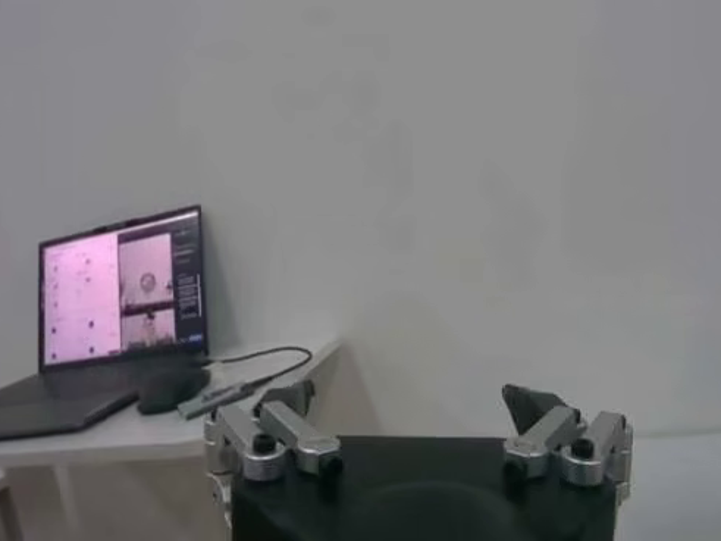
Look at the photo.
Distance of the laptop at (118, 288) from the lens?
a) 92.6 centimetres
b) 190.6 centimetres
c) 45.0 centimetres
a
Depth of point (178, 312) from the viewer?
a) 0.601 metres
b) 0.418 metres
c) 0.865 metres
c
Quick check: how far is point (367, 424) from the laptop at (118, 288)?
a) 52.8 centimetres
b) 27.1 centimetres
a
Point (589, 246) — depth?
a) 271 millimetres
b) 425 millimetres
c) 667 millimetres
c
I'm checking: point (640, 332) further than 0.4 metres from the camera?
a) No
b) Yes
b
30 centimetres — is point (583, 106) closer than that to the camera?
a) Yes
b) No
b
